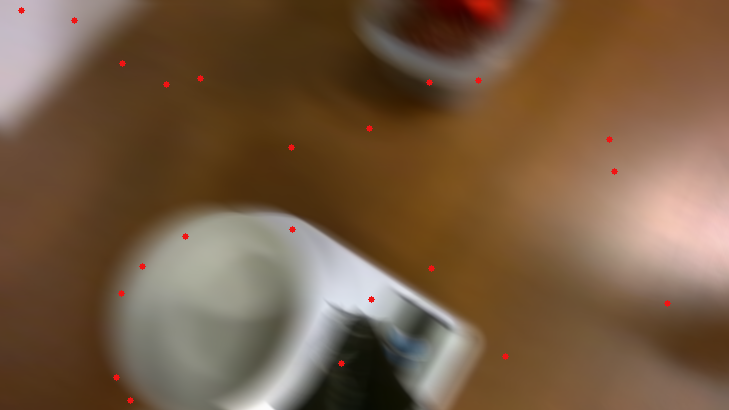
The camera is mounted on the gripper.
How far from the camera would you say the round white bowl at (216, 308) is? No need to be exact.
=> 0.27 meters.
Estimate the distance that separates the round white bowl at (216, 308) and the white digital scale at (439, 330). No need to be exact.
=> Around 0.16 meters.
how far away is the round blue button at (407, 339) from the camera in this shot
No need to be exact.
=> Roughly 0.27 meters.
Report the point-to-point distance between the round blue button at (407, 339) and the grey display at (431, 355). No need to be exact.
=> Roughly 0.02 meters in a straight line.
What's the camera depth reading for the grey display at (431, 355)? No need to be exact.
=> It's about 0.26 meters away.
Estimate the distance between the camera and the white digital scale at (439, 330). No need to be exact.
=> Approximately 0.27 meters.
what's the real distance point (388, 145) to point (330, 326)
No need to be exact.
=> Looks like 0.17 meters.
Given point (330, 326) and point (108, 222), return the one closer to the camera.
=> That would be point (330, 326).
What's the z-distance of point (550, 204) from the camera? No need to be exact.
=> Close to 0.31 meters.
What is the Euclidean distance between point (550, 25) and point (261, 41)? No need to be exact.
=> About 0.30 meters apart.
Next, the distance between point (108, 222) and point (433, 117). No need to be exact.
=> approx 0.33 meters
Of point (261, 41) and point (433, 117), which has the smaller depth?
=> Point (433, 117) sits closer.
